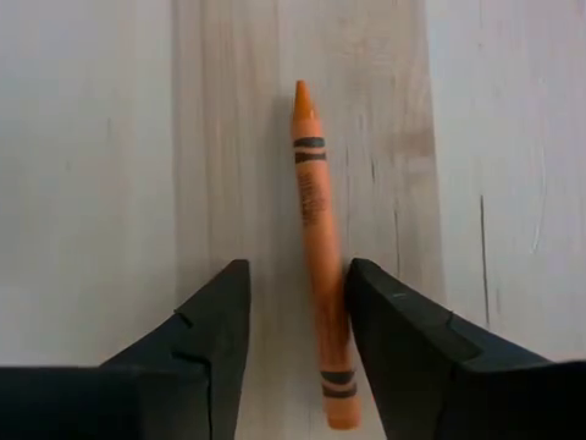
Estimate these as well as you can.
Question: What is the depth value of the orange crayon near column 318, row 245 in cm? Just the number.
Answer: 9.5

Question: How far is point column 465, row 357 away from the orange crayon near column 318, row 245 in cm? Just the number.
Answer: 4.1

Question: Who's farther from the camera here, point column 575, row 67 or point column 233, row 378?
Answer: point column 575, row 67

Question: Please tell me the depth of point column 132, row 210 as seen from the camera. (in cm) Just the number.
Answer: 10.0

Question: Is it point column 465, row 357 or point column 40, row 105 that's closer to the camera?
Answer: point column 465, row 357

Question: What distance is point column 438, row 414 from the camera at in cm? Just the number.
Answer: 6.6

